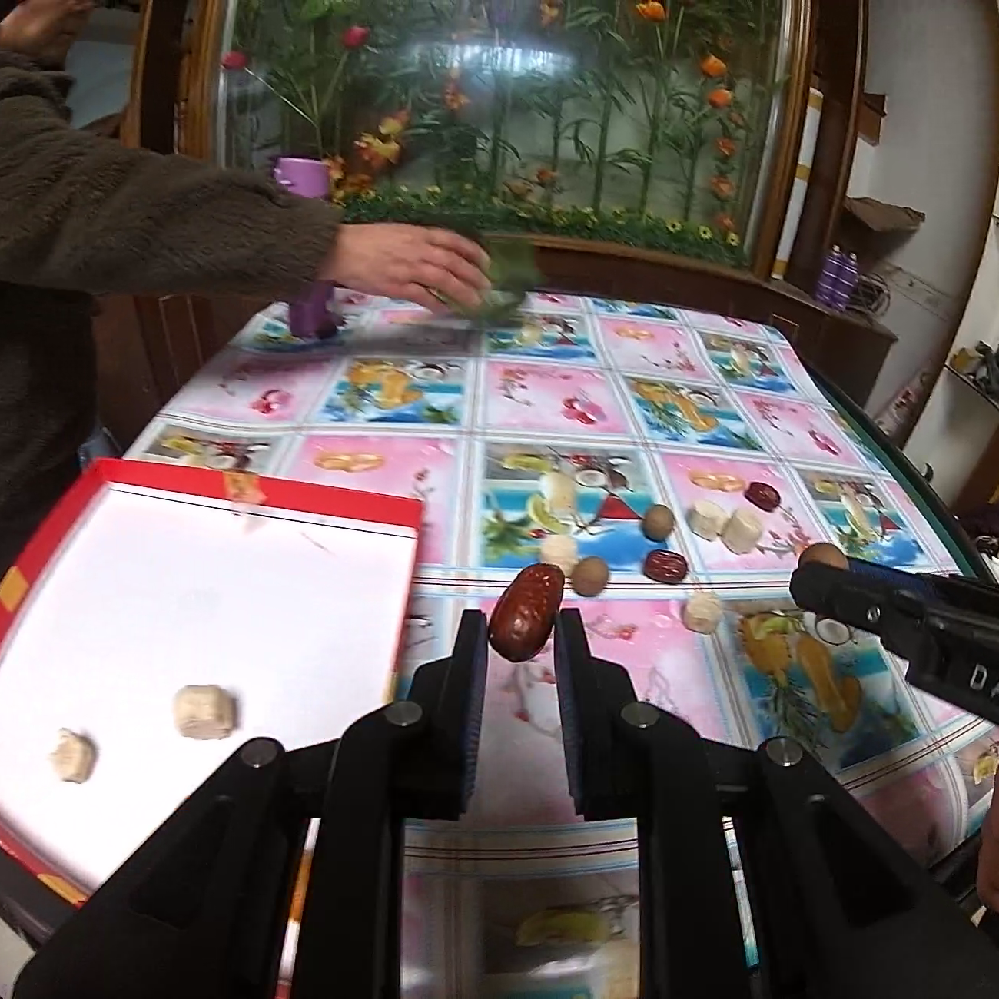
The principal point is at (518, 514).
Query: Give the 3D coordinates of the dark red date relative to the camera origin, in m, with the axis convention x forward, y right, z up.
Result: (0.112, 0.002, -0.025)
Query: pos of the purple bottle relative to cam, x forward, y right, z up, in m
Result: (0.478, -0.238, 0.230)
